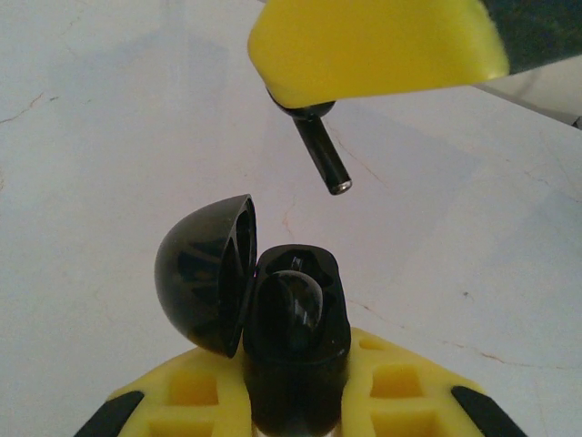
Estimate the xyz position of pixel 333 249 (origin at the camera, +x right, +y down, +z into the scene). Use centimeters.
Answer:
(2.7, 2.1, 23.4)

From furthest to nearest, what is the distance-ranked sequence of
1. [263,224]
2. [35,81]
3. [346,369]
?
[35,81], [263,224], [346,369]

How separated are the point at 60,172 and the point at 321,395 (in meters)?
0.234

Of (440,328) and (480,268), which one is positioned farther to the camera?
(480,268)

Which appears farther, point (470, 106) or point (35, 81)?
point (470, 106)

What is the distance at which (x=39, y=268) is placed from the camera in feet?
0.593

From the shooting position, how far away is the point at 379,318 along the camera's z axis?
20.5 cm

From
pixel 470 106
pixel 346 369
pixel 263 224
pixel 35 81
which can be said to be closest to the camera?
pixel 346 369

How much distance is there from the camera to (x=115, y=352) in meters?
0.161

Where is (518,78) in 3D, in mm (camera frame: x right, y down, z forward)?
(340, -208, 529)

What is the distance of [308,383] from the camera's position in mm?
62

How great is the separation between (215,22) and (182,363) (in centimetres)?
49.3

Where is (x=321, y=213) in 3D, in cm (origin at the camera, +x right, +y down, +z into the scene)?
(2.1, -0.3, 25.6)

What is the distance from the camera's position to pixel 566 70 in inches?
19.76

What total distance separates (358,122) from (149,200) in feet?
0.730

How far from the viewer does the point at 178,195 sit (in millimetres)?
237

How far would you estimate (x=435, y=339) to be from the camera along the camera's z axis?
20.3 cm

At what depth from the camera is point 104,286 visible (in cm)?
18.2

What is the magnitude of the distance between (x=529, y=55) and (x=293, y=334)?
55 millimetres

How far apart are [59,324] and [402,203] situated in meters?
0.237

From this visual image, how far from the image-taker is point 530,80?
1.721 feet

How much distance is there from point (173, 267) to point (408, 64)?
0.050 meters

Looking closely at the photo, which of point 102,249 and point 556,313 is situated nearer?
point 102,249
